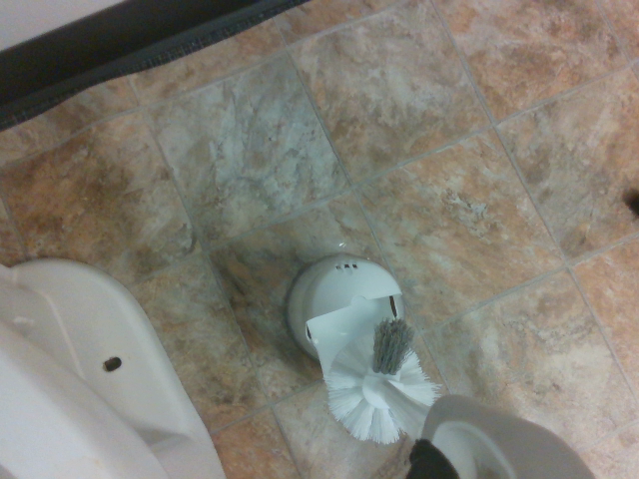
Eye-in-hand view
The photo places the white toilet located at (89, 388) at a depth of 0.398 m.
